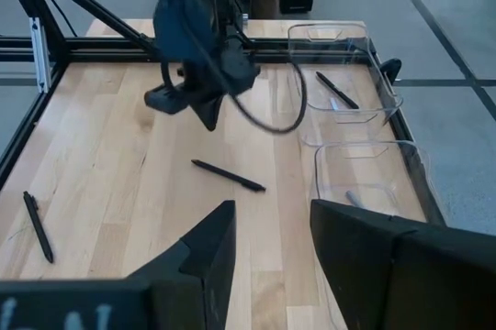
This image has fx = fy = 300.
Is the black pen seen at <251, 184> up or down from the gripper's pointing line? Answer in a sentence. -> For pointing at the black pen seen at <251, 184>, the required vertical shift in the gripper frame is down.
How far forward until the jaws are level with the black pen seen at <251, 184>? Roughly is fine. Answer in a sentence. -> Measured along the approach axis, the fingertips are short of the black pen seen at <251, 184> by 15 inches.
